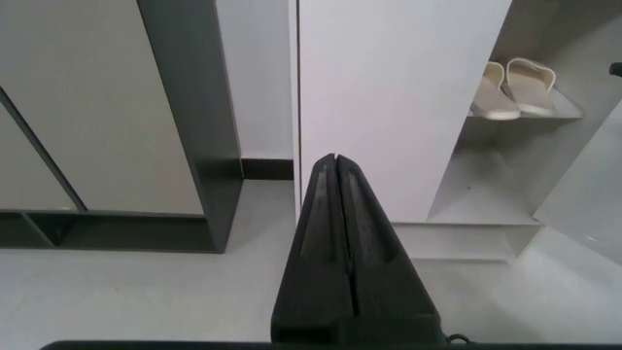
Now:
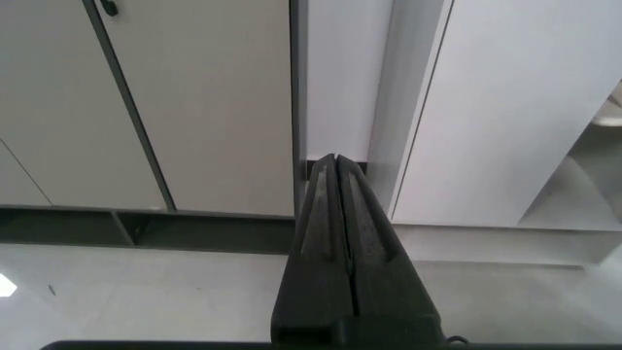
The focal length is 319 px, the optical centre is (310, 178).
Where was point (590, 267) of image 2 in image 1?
[513, 261]
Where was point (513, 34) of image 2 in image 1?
[367, 26]
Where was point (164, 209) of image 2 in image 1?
[74, 209]
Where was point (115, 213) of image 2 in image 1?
[25, 214]
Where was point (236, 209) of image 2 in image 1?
[146, 208]
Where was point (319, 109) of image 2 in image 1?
[244, 107]
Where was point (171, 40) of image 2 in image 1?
[30, 38]
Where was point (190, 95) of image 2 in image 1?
[66, 95]
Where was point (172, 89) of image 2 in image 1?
[47, 89]
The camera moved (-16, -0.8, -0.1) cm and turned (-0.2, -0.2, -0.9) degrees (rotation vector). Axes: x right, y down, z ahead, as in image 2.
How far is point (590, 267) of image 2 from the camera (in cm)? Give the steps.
In image 1: (513, 261)
Lens distortion: small
Without the rotation = (513, 261) rotated by (0.2, 0.2, 0.9) degrees = (513, 263)
Disparity in x = 513 - 590 = -77 px
Pixels from centre = 513 - 310 = 203 px
Depth = (focal length × move right - pixels from centre × move ahead) / disparity = (319 × (-16) - 203 × (-0.1)) / (-77) = (-5104 - (-20.3)) / (-77) = -5083.7 / (-77) = 66.0 cm
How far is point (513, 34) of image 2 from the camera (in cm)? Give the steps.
In image 1: (367, 26)
Lens distortion: small
Without the rotation = (367, 26) rotated by (0.2, 0.2, 0.9) degrees = (371, 25)
Disparity in x = 371 - 513 = -142 px
Pixels from centre = 371 - 310 = 61 px
Depth = (focal length × move right - pixels from centre × move ahead) / disparity = (319 × (-16) - 61 × (-0.1)) / (-142) = (-5104 - (-6.1)) / (-142) = -5097.9 / (-142) = 35.9 cm
